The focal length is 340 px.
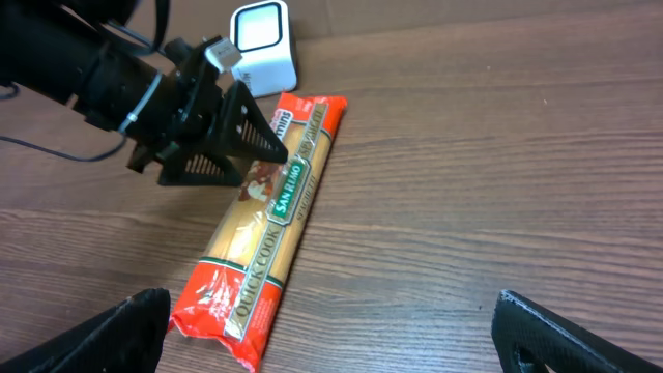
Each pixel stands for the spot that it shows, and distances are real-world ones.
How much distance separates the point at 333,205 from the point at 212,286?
0.458ft

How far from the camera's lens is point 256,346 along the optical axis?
0.26 m

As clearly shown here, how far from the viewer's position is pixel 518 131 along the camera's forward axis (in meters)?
0.36

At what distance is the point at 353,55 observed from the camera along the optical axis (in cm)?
52.7

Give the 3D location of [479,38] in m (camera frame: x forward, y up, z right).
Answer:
(0.487, 0.213, 0.219)

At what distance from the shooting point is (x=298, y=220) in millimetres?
327

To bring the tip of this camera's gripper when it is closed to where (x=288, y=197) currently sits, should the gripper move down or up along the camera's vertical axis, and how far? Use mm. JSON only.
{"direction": "up", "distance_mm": 23}

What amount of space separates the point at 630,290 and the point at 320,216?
0.840ft

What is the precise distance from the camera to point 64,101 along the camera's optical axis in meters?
0.22

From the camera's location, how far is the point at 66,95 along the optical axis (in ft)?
0.70

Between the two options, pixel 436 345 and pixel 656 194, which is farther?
pixel 656 194

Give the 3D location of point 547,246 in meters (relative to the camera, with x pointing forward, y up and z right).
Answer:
(0.278, -0.051, 0.183)

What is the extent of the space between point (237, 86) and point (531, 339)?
10.05 inches

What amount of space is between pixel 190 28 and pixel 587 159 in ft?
2.16

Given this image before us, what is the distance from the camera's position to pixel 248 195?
0.33 m

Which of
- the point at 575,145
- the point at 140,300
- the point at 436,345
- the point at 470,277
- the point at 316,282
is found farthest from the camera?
the point at 575,145

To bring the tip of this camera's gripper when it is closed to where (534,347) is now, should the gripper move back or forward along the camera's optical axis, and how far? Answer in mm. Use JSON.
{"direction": "back", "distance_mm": 19}

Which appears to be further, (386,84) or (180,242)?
(386,84)

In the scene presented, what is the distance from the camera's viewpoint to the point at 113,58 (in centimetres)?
22.2

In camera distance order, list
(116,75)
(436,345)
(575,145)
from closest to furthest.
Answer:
(116,75) < (436,345) < (575,145)

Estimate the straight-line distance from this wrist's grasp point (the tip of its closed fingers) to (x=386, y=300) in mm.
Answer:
199

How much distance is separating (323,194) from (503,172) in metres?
0.18

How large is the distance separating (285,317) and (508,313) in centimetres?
23.1

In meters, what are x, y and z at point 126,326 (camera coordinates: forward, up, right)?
(0.077, -0.033, -0.047)

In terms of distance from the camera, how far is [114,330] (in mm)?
73

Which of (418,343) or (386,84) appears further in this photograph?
(386,84)

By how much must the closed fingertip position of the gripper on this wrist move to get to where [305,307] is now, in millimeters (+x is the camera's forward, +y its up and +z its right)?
(194, -70, -20)
